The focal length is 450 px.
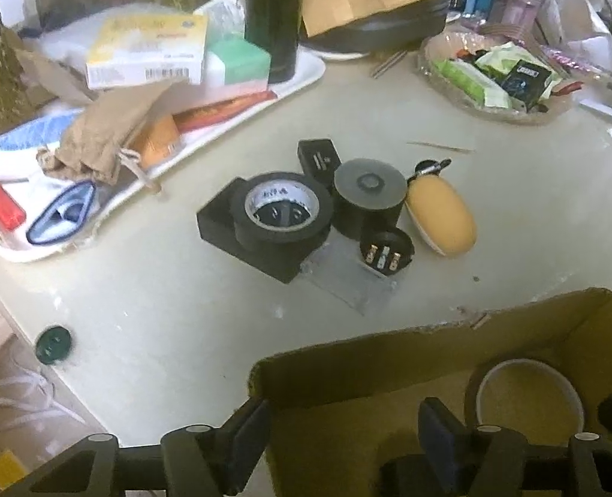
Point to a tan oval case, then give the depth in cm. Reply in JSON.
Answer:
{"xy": [440, 218], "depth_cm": 32.1}

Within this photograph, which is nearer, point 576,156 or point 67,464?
point 67,464

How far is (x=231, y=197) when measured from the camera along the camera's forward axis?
1.112ft

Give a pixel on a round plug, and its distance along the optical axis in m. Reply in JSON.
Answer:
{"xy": [386, 257], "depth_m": 0.320}

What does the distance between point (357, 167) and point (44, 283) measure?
26.7 cm

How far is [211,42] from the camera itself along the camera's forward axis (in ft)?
1.464

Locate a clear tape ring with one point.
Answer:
(526, 404)

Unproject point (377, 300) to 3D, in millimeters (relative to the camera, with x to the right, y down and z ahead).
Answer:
(51, 37, 316)

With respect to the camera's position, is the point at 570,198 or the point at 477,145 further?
the point at 477,145

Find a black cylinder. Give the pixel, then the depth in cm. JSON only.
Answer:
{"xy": [370, 197], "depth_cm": 33.2}

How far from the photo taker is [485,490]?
0.070m

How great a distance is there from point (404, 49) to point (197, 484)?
630 millimetres

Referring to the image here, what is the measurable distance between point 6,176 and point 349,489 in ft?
1.322

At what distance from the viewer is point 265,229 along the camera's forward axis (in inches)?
11.63

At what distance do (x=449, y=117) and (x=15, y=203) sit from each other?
474 mm

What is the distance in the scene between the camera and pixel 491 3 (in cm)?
68.1

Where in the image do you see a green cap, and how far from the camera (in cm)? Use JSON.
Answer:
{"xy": [54, 344], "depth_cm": 27.3}

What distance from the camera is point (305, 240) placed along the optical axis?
11.63 inches

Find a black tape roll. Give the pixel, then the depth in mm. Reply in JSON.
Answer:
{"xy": [283, 209], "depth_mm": 316}

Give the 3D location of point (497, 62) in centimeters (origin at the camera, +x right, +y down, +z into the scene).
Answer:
(26.3, -27.3, 55.6)

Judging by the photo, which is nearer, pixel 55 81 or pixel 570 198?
pixel 55 81

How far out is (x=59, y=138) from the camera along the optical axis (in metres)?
0.355

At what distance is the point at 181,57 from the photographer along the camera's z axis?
36.7cm
